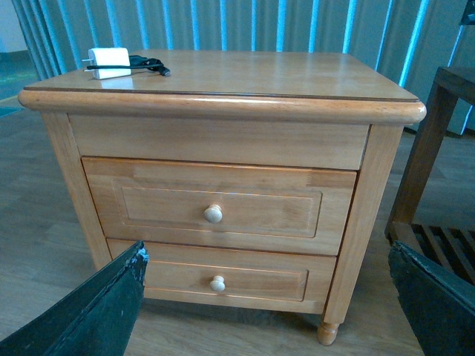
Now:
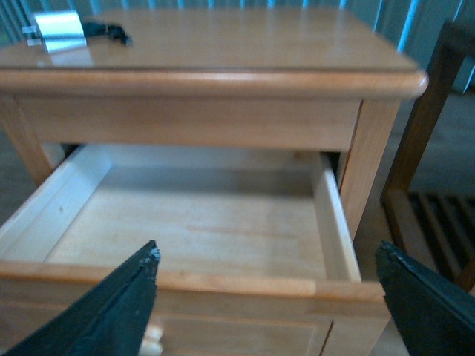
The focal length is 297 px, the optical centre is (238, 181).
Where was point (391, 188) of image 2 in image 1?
[395, 219]
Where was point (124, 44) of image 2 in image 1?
[163, 74]
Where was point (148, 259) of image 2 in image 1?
on the gripper
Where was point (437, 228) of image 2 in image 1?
[442, 257]
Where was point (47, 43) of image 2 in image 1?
[100, 71]
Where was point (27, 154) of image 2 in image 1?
[67, 166]
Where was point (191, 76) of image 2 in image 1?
[225, 99]
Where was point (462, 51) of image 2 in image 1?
[456, 93]
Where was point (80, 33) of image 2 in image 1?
[127, 64]
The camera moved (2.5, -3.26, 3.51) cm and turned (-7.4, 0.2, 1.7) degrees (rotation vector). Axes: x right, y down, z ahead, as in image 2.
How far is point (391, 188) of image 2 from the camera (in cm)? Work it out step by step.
In image 1: (395, 219)
Lens distortion: small
With the camera's turn undone = (395, 219) rotated by (7.4, -0.2, -1.7) degrees = (393, 176)
Shift in y = 176 - 188 = -12 px
Pixels from centre = 176 - 181 = -5 px
Depth = (focal length × move down - pixels from centre × move ahead) / shift = (297 × (-3.26) - (-5) × 3.51) / (-12) = (-968.22 - (-17.55)) / (-12) = -950.67 / (-12) = 79.2 cm
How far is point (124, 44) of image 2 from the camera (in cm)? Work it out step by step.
In image 1: (163, 74)
Lens distortion: small
With the camera's turn undone = (163, 74) rotated by (7.4, -0.2, -1.7) degrees = (154, 31)
Shift in x = 154 - 124 = 30 px
Pixels from centre = 154 - 238 = -84 px
Depth = (focal length × move right - pixels from centre × move ahead) / shift = (297 × 2.5 - (-84) × 3.51) / 30 = (742.5 - (-294.84)) / 30 = 1037.34 / 30 = 34.6 cm
